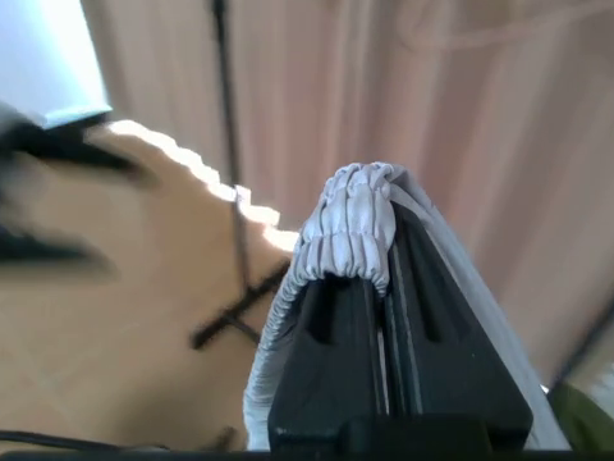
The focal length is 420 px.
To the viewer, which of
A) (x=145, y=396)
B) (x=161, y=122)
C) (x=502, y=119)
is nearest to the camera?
(x=502, y=119)

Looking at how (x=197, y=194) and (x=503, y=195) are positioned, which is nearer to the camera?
(x=503, y=195)

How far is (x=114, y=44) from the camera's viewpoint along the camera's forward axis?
4.349 feet

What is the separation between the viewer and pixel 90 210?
1.423 meters

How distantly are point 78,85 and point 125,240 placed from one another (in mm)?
848

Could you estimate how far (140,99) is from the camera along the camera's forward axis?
142.2 cm

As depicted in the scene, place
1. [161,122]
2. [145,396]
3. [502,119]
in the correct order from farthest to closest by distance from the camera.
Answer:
1. [161,122]
2. [145,396]
3. [502,119]

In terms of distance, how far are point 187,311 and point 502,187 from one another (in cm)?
84.4

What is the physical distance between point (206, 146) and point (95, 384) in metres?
0.735

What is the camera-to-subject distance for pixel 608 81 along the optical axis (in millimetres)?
590

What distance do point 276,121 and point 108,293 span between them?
66.0 cm

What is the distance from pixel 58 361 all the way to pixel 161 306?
259 millimetres

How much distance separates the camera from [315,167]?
109.3cm

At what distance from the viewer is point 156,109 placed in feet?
4.592

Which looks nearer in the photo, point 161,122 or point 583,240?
point 583,240

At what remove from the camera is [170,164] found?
158.8 centimetres

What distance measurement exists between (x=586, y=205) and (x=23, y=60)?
1895 mm

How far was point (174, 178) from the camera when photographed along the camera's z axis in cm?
154.6

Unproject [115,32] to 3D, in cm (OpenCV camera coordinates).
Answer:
(-56.9, -59.2, 128.5)

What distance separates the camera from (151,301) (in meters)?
1.165

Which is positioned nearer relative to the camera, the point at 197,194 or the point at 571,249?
the point at 571,249

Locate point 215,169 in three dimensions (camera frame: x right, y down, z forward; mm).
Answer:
(-295, -199, 1393)

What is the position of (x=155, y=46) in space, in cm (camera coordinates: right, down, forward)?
(-42.8, -52.3, 121.5)
